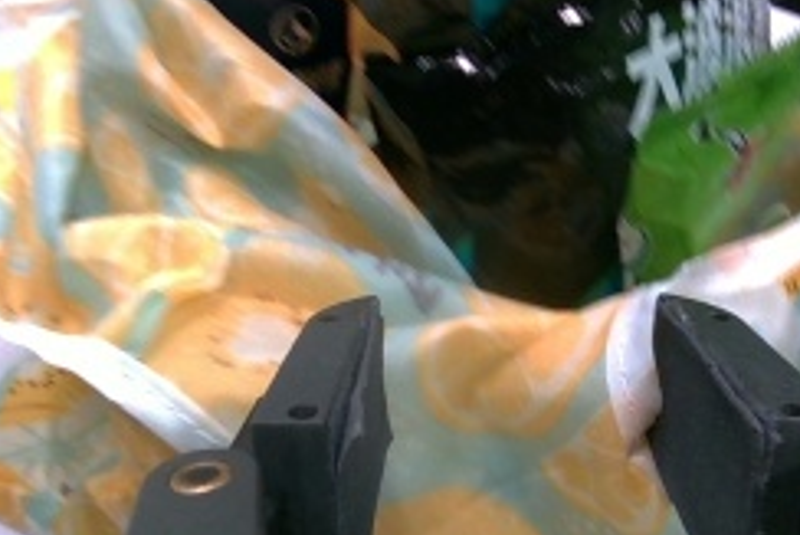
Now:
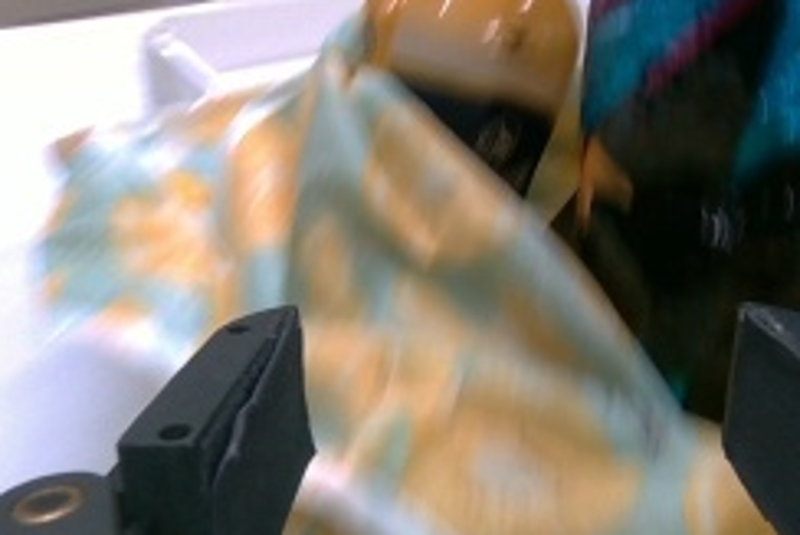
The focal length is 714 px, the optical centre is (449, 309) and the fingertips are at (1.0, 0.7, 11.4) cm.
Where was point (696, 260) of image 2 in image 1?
[467, 121]
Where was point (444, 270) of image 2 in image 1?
[234, 157]
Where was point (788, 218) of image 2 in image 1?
[536, 64]
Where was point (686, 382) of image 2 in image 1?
[471, 249]
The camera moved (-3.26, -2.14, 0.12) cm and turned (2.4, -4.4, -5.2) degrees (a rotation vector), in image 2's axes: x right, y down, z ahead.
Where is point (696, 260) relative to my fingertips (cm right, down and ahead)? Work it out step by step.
Same point in image 1: (467, 121)
Lens distortion: small
Without the rotation = (467, 121) rotated by (-2.4, 4.4, 5.2) degrees = (537, 157)
Parallax in x = 537 − 696 = -159 px
Pixels from centre = 537 − 449 = 88 px
Depth = (focal length × move right − pixels from centre × move ahead) / parallax = (714 × (-3.26) − 88 × 0.12) / (-159) = (-2327.64 − 10.56) / (-159) = -2338.2 / (-159) = 14.7 cm
Right of the camera = (x − centre x) × depth / focal length = (696 − 449) × 14.7 / 714 = 5.1 cm
Down from the camera = (y − centre y) × depth / focal length = (260 − 309) × 14.7 / 714 = -1.0 cm
Offset = (right, down, depth) − fingertips = (5.1, -1.0, 14.7) − (1.0, 0.7, 11.4) = (4.1, -1.7, 3.3) cm
Would closing now pinch that exact spot? no
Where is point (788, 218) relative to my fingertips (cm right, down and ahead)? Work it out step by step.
Same point in image 1: (536, 64)
Lens distortion: small
Without the rotation = (536, 64) rotated by (-2.4, 4.4, 5.2) degrees = (611, 105)
Parallax in x = 611 − 788 = -177 px
Pixels from centre = 611 − 449 = 162 px
Depth = (focal length × move right − pixels from centre × move ahead) / parallax = (714 × (-3.26) − 162 × 0.12) / (-177) = (-2327.64 − 19.44) / (-177) = -2347.08 / (-177) = 13.3 cm
Right of the camera = (x − centre x) × depth / focal length = (788 − 449) × 13.3 / 714 = 6.3 cm
Down from the camera = (y − centre y) × depth / focal length = (218 − 309) × 13.3 / 714 = -1.7 cm
Offset = (right, down, depth) − fingertips = (6.3, -1.7, 13.3) − (1.0, 0.7, 11.4) = (5.3, -2.4, 1.9) cm
Would closing now pinch that exact spot? no
